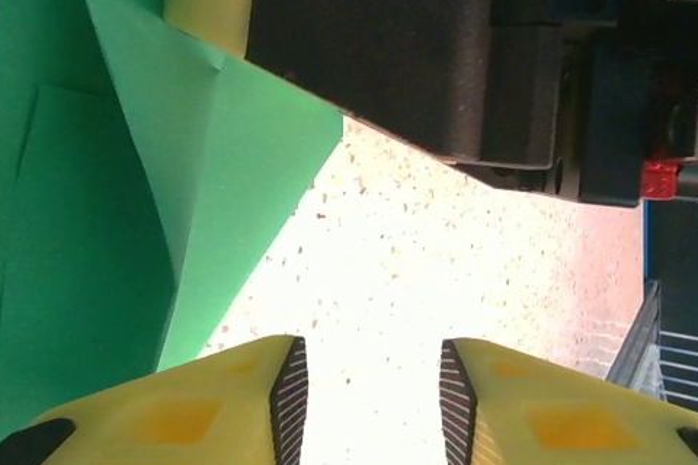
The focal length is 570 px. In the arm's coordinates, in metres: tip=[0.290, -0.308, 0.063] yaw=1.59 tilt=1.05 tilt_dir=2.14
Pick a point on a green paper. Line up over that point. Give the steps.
Green paper: pixel (90, 330)
Where the gripper would land: (173, 311)
Gap right in the picture ≈ -0.018 m
Gap up in the picture ≈ 0.000 m
Picture right, in the arm's axes = (cos(yaw), sin(yaw)) = (cos(1.59), sin(1.59)) = (-0.019, 1.000)
Picture up, in the arm's axes = (-sin(yaw), cos(yaw)) = (-1.000, -0.019)
Move = gap right * picture right + gap up * picture up = -0.018 * (-0.019, 1.000) + 0.000 * (-1.000, -0.019) = (0.000, -0.018) m
Goal = tip + move = (0.290, -0.308) + (0.000, -0.018) = (0.290, -0.326) m
Length of the move = sqrt(0.000^2 + (-0.018)^2) = 0.018 m
Lined up to begin with (within 0.02 m)? 0.018 < 0.02, so yes
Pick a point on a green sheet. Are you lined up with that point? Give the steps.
Green sheet: pixel (231, 143)
Where the gripper would land: (173, 311)
Gap right in the picture ≈ 0.016 m
Gap up in the picture ≈ 0.037 m
Picture right, in the arm's axes = (cos(yaw), sin(yaw)) = (cos(1.59), sin(1.59)) = (-0.019, 1.000)
Picture up, in the arm's axes = (-sin(yaw), cos(yaw)) = (-1.000, -0.019)
Move = gap right * picture right + gap up * picture up = 0.016 * (-0.019, 1.000) + 0.037 * (-1.000, -0.019) = (-0.037, 0.015) m
Goal = tip + move = (0.290, -0.308) + (-0.037, 0.015) = (0.253, -0.293) m
Length of the move = sqrt((-0.037)^2 + 0.015^2) = 0.040 m
Lined up (within 0.02 m)? 0.040 >= 0.02, so no
